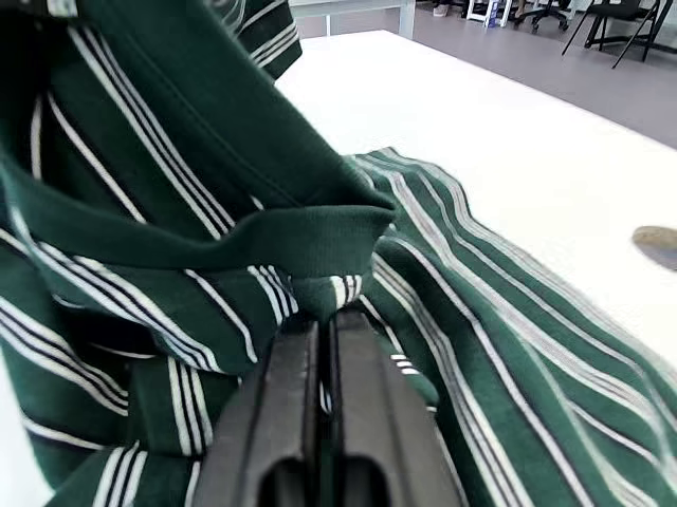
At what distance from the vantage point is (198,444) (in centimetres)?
8.4

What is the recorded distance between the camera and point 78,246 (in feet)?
0.213

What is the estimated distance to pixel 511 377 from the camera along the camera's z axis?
9.5 cm

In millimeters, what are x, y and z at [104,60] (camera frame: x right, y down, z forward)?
(-40, -36, 54)

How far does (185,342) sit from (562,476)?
3.98 inches

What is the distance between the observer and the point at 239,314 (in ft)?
0.292

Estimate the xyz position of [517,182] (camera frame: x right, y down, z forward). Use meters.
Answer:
(0.145, -0.074, 0.259)

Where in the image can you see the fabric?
[160,211]

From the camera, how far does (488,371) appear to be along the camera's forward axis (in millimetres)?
98

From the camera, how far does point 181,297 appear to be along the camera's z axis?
8.2 cm

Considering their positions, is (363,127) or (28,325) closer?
(28,325)

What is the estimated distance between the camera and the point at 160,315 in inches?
3.10

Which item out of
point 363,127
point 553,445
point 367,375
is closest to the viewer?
point 367,375

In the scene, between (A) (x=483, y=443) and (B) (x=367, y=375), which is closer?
(B) (x=367, y=375)

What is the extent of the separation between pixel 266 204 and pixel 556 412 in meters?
0.096

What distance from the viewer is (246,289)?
8.6cm

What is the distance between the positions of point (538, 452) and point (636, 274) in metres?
0.171

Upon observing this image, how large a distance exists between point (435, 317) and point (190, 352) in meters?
0.084
